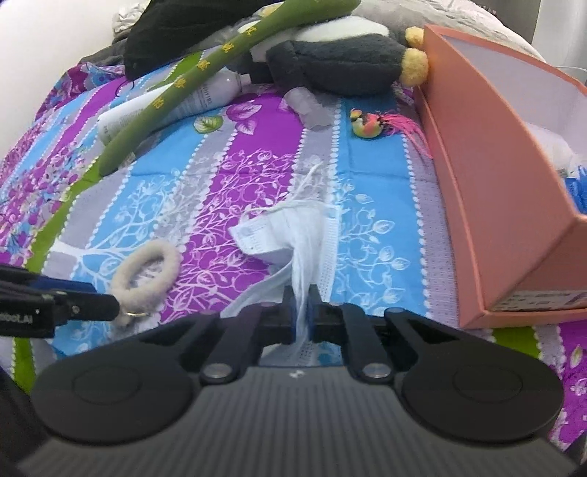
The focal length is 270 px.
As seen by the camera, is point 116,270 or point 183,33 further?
point 183,33

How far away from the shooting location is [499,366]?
4.7cm

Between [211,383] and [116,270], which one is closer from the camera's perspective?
[211,383]

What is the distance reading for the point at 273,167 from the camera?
0.852 feet

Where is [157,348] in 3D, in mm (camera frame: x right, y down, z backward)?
(-37, 32, -60)

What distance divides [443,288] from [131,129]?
375 millimetres

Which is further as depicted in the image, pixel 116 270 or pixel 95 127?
pixel 95 127

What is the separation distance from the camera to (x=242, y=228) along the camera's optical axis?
18.9cm

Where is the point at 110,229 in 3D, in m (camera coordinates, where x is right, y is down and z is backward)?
(-0.188, 0.003, -0.228)

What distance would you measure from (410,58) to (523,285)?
26.4 centimetres

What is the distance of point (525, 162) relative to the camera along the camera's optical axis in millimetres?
99

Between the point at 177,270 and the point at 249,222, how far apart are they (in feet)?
0.247

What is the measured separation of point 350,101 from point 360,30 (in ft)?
0.326

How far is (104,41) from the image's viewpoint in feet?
3.693

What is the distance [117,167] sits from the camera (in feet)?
0.975

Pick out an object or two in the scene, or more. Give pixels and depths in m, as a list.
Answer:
- pale blue face mask (294, 235): 0.157 m
- orange box (488, 176): 0.142 m

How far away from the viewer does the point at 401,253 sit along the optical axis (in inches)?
7.67

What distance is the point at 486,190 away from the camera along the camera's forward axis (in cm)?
14.5
